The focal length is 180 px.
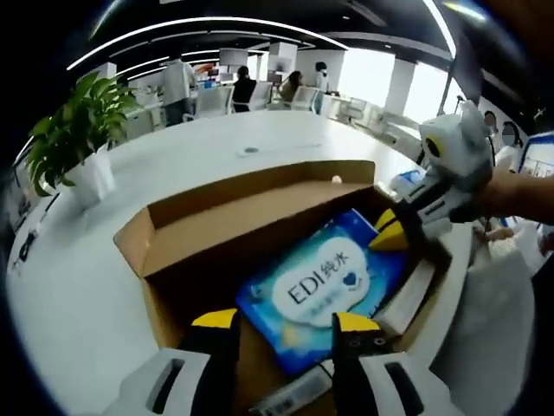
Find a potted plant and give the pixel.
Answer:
(78, 130)

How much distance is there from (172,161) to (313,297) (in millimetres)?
498

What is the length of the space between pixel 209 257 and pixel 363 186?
8.22 inches

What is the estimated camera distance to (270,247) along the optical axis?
0.18 metres

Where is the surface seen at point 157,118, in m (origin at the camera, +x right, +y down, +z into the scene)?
(-2.255, -1.900, 2.150)

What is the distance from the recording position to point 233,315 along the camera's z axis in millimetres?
94

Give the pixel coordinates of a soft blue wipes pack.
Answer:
[325,286]

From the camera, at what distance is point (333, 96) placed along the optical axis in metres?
3.37

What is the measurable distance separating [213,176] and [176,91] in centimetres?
240.9

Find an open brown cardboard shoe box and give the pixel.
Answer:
(242, 204)

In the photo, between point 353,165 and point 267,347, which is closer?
point 267,347

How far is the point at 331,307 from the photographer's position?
0.16 metres

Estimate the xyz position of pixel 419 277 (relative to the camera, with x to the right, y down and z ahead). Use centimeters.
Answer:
(15.1, 5.7, 16.2)

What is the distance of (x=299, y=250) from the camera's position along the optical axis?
0.20 metres

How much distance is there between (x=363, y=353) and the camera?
6.1cm

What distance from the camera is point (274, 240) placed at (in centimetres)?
17.7

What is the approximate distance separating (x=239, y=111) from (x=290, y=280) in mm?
2743

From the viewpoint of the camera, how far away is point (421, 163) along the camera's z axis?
2.804 feet

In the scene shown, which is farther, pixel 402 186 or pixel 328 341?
pixel 402 186
